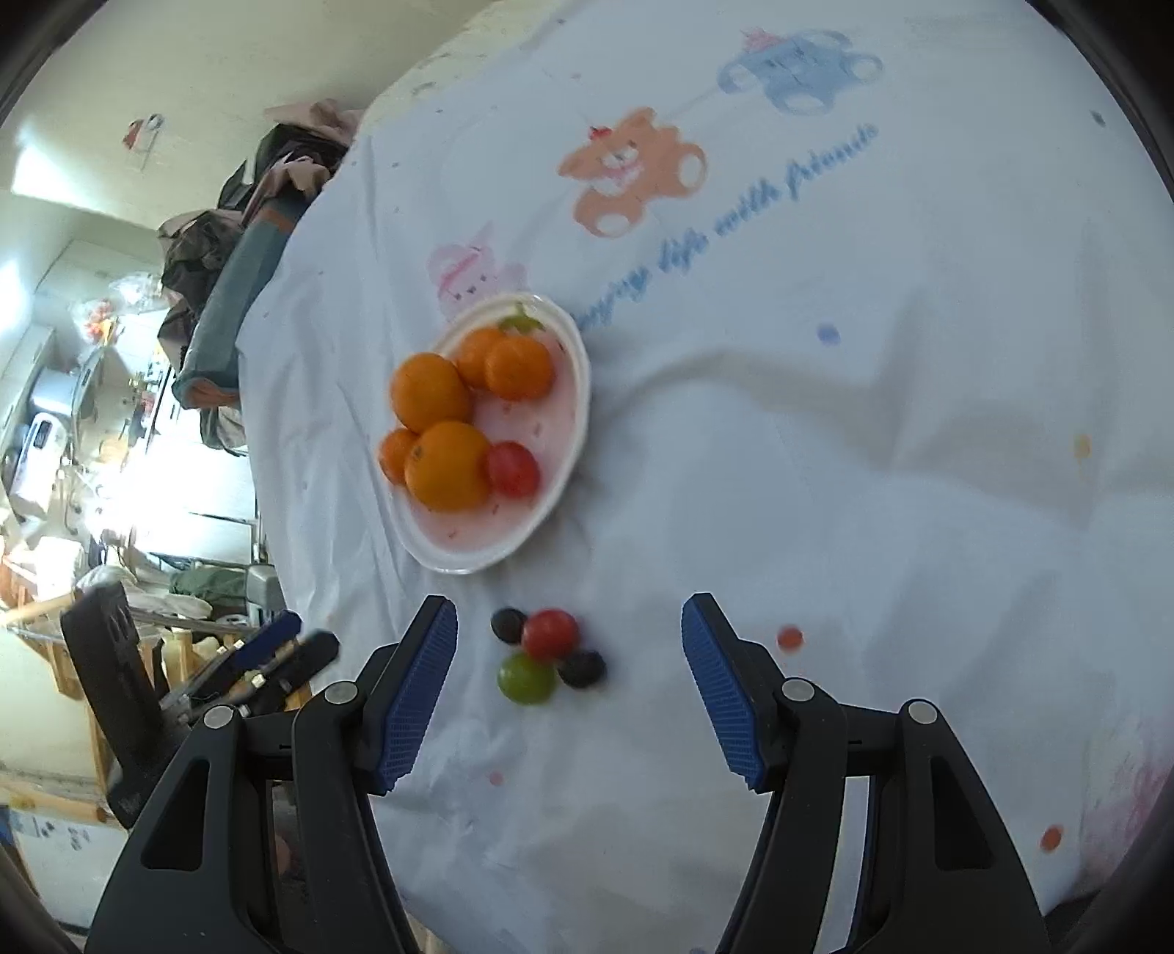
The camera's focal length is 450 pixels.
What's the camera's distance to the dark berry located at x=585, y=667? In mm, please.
I'd say 214 millimetres.
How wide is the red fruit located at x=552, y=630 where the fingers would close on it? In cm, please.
It measures about 3.1 centimetres.
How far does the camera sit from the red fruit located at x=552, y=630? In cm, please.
About 23.0 centimetres.
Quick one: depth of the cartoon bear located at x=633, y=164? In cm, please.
26.3 centimetres.
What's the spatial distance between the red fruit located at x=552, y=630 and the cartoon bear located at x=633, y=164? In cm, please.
About 31.5 centimetres, straight-line.
